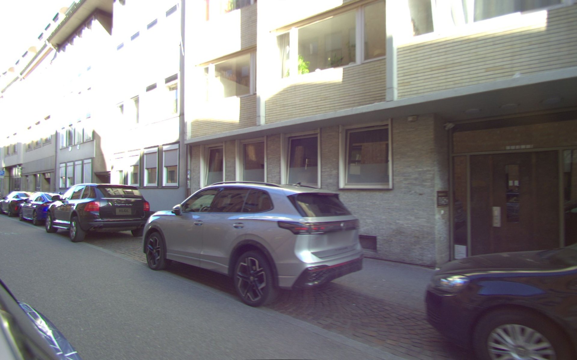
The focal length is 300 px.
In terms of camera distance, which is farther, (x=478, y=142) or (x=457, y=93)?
(x=478, y=142)

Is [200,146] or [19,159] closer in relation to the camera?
[200,146]

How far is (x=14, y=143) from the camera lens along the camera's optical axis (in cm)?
3128

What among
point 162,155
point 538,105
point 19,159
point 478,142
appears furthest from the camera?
point 19,159

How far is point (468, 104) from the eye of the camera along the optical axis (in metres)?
5.74

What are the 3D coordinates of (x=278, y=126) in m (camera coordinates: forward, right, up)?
(7.62, -0.13, 1.31)

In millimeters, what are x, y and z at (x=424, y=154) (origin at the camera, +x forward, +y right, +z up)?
(6111, 2859, 483)

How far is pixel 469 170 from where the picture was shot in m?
6.32

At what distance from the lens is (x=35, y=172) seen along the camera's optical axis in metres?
25.6

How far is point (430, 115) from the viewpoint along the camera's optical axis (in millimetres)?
6073

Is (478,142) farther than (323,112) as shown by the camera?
Yes

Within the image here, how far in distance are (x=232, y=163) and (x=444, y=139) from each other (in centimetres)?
598

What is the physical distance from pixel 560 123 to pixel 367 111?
6.09 metres

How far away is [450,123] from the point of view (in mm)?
6336

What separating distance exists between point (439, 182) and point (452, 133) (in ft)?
4.13

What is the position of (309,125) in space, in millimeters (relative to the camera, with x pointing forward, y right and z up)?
(7507, 647, 1296)

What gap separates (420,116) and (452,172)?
4.74 feet

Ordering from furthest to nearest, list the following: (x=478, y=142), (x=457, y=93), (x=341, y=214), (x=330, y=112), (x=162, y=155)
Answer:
(x=162, y=155) > (x=478, y=142) > (x=330, y=112) > (x=457, y=93) > (x=341, y=214)

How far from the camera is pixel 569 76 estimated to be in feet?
13.9

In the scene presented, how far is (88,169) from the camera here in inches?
690

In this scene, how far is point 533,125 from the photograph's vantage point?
8.41 metres

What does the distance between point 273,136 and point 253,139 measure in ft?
2.78

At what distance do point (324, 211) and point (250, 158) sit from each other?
20.1ft
